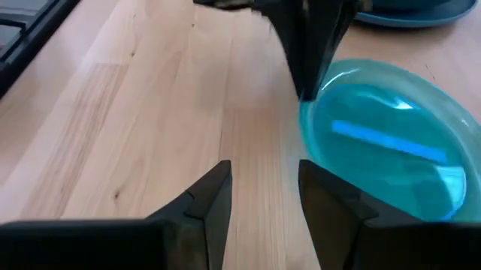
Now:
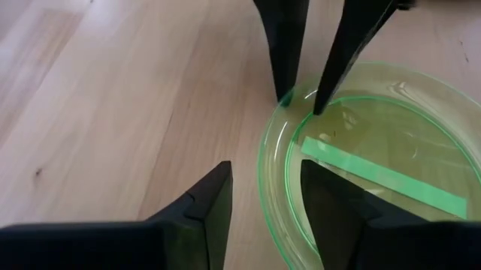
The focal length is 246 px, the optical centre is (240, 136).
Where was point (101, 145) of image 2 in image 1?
[167, 167]
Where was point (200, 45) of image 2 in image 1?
[230, 81]
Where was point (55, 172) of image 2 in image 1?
[132, 193]
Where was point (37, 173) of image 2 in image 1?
[115, 196]
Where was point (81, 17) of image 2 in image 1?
[127, 67]
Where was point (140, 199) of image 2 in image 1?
hidden
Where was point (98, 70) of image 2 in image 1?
[151, 107]
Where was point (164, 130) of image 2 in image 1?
[217, 149]
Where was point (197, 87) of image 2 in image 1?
[236, 113]
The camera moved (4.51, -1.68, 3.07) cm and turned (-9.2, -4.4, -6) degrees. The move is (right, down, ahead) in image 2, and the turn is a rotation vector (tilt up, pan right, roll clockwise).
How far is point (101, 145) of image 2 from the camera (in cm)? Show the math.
Same point in image 1: (167, 167)
Lens distortion: small
Without the rotation = (167, 167) rotated by (9.2, 4.4, 6) degrees = (187, 121)
Shift in x = 187 - 101 = 86 px
Pixels from centre = 187 - 240 = -53 px
Depth = (focal length * move right - pixels from centre * move ahead) / shift = (246 * 4.51 - (-53) * 3.07) / 86 = (1109.46 - (-162.71)) / 86 = 1272.17 / 86 = 14.8 cm
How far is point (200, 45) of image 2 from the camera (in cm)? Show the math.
Same point in image 1: (230, 81)
Lens distortion: small
Without the rotation = (230, 81) rotated by (9.2, 4.4, 6) degrees = (257, 38)
Shift in x = 257 - 200 = 57 px
Pixels from centre = 257 - 240 = 17 px
Depth = (focal length * move right - pixels from centre * move ahead) / shift = (246 * 4.51 - 17 * 3.07) / 57 = (1109.46 - 52.19) / 57 = 1057.27 / 57 = 18.5 cm
